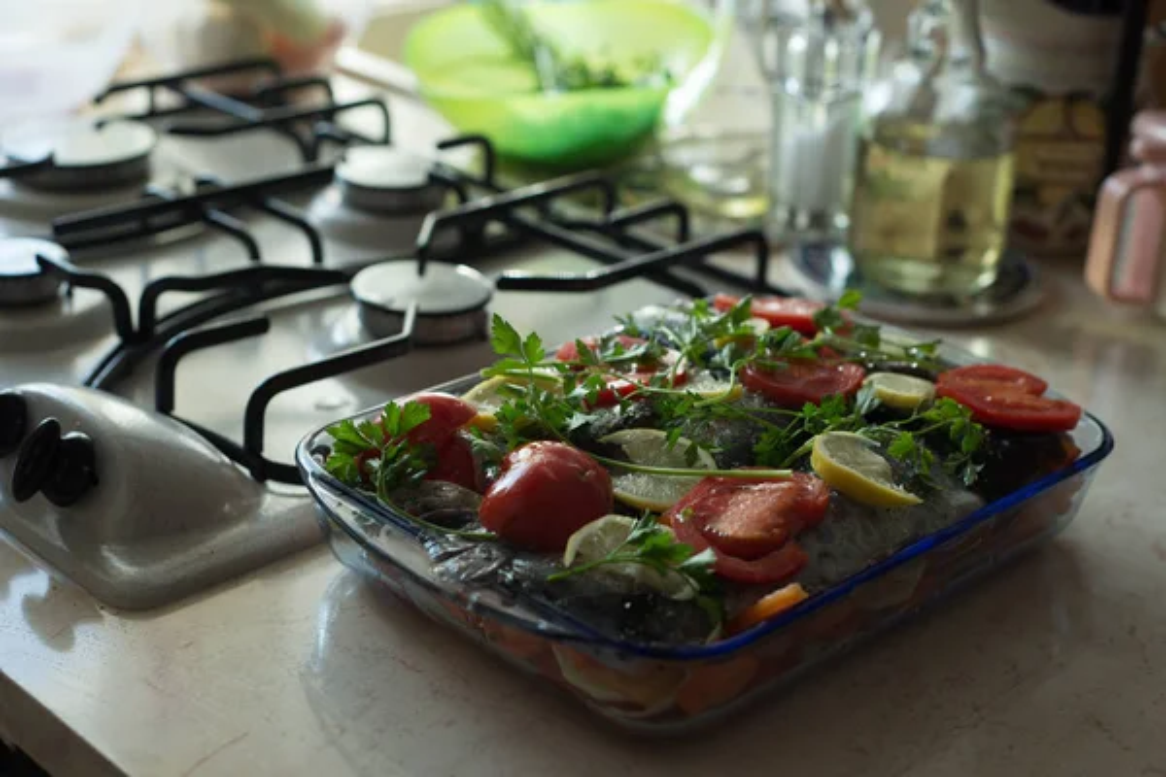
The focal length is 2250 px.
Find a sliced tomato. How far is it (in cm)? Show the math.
Pixel: (751, 523)
Edges: (673, 529), (824, 515)
Size in pixels = √((824 − 673)² + (529 − 515)²) = 152 px
True size ≈ 6.4 cm
Distance = focal length × true size ÷ size in pixels = 2250 × 6.4 ÷ 152 = 94.7 cm
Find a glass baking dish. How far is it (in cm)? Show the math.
Pixel: (692, 667)
Edges: (342, 562), (1077, 509)
Size in pixels = √((1077 − 342)² + (562 − 509)²) = 737 px
True size ≈ 31.0 cm
Distance = focal length × true size ÷ size in pixels = 2250 × 31.0 ÷ 737 = 94.6 cm
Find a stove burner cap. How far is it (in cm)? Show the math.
Pixel: (432, 296)
Edges: (352, 292), (484, 307)
Size in pixels = √((484 − 352)² + (307 − 292)²) = 133 px
True size ≈ 7.3 cm
Distance = focal length × true size ÷ size in pixels = 2250 × 7.3 ÷ 133 = 123.5 cm
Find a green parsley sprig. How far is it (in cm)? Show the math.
Pixel: (564, 403)
Edges: (494, 364), (786, 476)
Size in pixels = √((786 − 494)² + (476 − 364)²) = 313 px
True size ≈ 14.3 cm
Distance = focal length × true size ÷ size in pixels = 2250 × 14.3 ÷ 313 = 102.8 cm
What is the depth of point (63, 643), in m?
0.992
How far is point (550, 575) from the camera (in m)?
0.923
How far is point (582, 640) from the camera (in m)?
0.896
